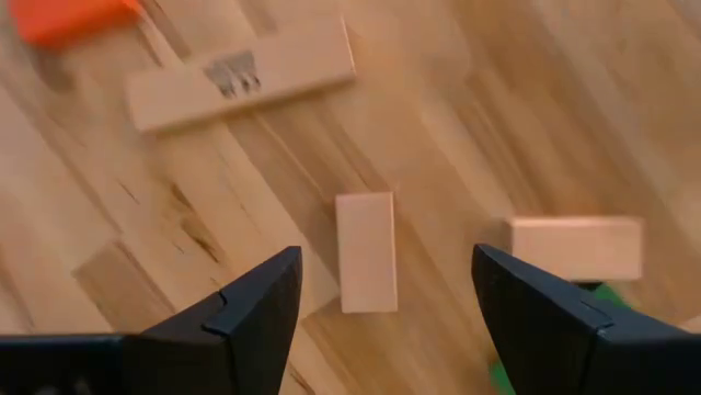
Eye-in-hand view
A person stands across from the camera looking straight at it. To that person, is the short tan block at <367, 251> on the right or left side of the long tan bar at <239, 75>?
Answer: left
After rotating this photo by 180 degrees, is the short tan block at <367, 251> to the right or left of the long tan bar at <239, 75>?
Answer: left
